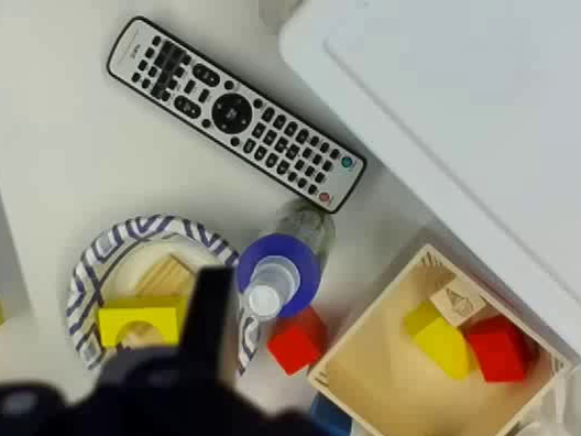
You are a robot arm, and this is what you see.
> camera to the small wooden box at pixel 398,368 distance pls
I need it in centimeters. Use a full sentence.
From where the picture was taken, the small wooden box at pixel 398,368 is about 64.7 cm away.
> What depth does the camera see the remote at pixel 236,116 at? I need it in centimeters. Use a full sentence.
The range from the camera to the remote at pixel 236,116 is 60.2 cm.
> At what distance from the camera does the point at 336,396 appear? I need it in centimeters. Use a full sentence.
The picture puts the point at 336,396 at a depth of 59.2 cm.
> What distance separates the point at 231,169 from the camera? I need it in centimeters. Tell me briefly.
The depth of the point at 231,169 is 62.9 cm.
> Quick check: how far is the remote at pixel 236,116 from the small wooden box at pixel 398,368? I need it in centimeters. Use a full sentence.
A straight line from the remote at pixel 236,116 to the small wooden box at pixel 398,368 would be 23.8 cm long.
